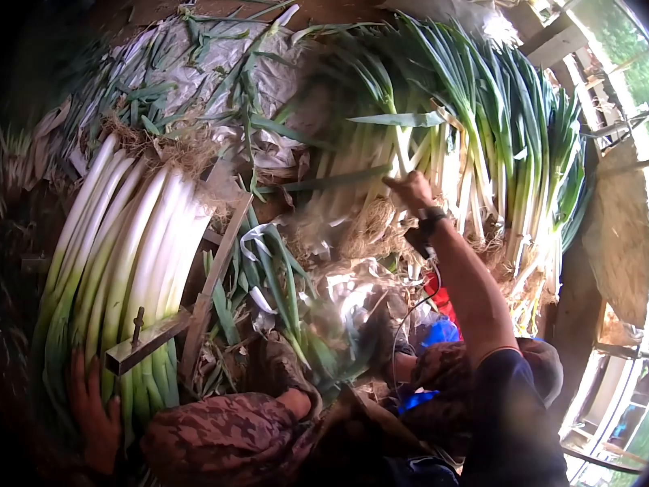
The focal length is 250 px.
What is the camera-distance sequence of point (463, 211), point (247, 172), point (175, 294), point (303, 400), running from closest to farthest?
point (175, 294)
point (303, 400)
point (463, 211)
point (247, 172)

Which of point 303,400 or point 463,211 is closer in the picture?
point 303,400

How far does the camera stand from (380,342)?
627mm

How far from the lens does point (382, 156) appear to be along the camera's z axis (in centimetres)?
59.0

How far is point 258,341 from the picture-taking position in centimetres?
63.3

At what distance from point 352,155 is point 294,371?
58.7 centimetres

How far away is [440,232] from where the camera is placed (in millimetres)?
382

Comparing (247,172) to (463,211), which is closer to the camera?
(463,211)

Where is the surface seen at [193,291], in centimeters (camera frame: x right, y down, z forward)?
(-36.5, 13.0, 61.8)

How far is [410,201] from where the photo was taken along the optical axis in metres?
0.457

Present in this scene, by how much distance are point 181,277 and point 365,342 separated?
0.487 m

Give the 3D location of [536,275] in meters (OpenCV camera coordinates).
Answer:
(0.700, 0.102, 0.598)

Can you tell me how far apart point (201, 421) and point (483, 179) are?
30.91 inches

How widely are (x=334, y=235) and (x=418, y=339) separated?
1.360 feet

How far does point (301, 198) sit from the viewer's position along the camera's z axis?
25.77 inches

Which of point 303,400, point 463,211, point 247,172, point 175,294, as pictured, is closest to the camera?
point 175,294

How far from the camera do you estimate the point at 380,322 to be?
2.088 feet

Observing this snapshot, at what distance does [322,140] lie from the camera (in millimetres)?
663

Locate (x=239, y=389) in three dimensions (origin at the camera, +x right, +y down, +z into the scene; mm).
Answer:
(-254, 426, 612)

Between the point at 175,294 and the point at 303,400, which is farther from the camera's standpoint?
the point at 303,400

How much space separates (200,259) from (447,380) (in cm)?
65.0

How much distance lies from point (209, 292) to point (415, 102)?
2.251 feet

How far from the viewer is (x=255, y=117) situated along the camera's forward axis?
63.9 centimetres
